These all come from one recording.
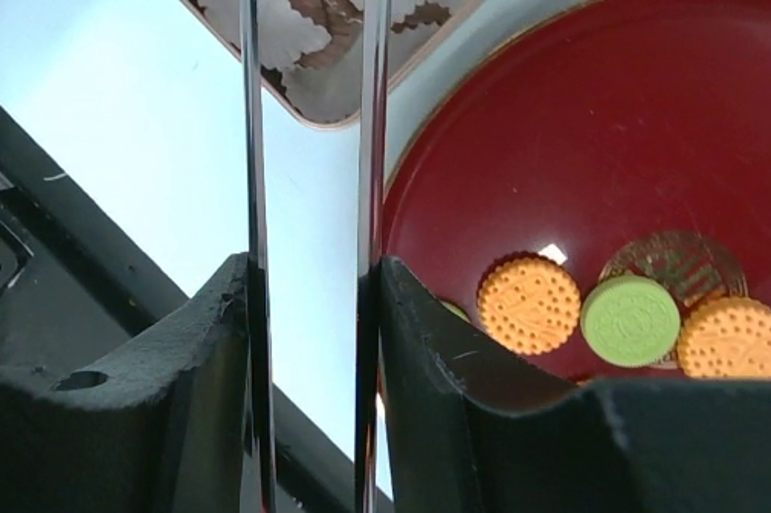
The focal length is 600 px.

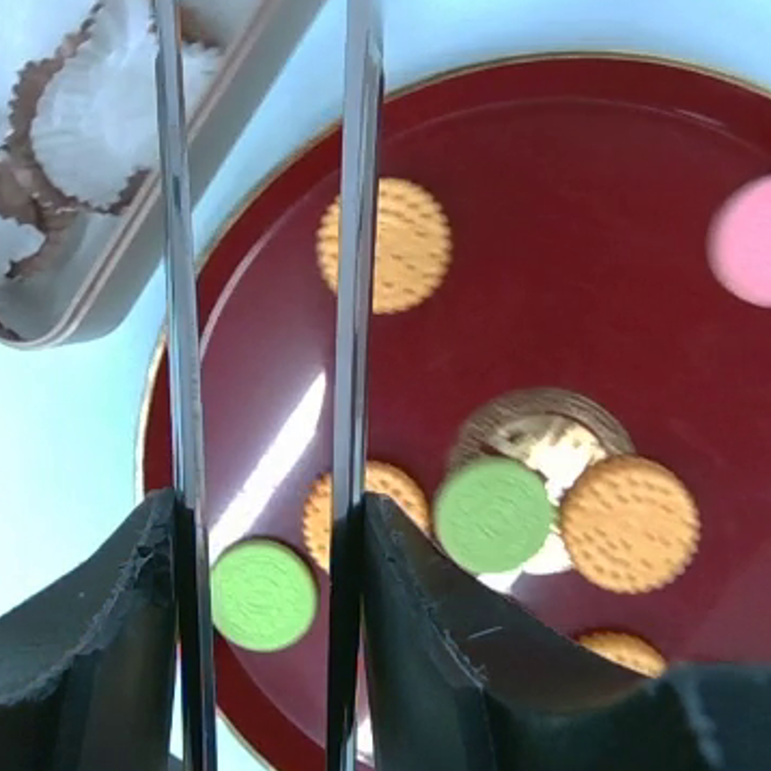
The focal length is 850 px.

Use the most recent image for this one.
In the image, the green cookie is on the left.
